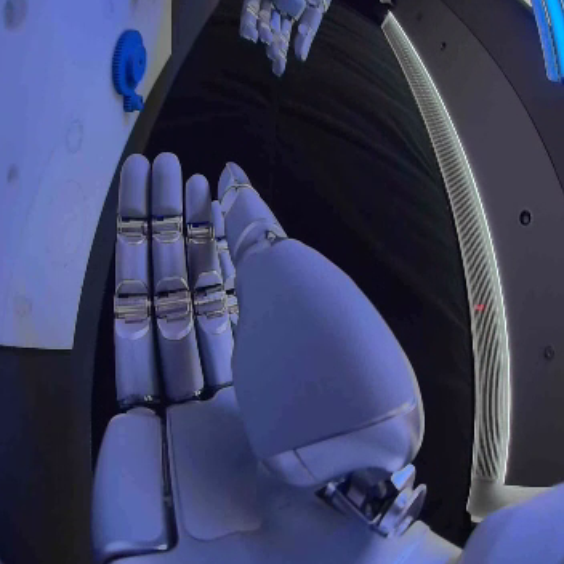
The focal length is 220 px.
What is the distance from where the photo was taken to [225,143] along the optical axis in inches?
27.04

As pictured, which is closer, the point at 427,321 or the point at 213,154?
the point at 213,154

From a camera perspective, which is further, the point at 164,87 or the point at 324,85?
the point at 324,85

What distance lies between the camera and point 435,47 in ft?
4.146

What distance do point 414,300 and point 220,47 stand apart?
1384 millimetres

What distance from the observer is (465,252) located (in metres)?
1.234

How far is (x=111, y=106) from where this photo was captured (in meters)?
0.150

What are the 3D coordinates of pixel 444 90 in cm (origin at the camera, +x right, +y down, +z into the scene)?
(153.3, -136.0, 131.1)

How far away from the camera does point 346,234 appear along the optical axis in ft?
2.772

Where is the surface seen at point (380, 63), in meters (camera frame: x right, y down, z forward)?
(0.967, -1.637, 1.477)

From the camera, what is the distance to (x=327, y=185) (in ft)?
2.812

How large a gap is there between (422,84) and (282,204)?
7.059 feet

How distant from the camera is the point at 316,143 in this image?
883 mm

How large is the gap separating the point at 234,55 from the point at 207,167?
1.937ft

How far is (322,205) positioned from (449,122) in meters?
1.671

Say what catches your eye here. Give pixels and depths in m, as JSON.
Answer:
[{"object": "gear", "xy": [128, 71], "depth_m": 0.146}]

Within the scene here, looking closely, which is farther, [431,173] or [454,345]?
[431,173]

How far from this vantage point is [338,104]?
1028 millimetres
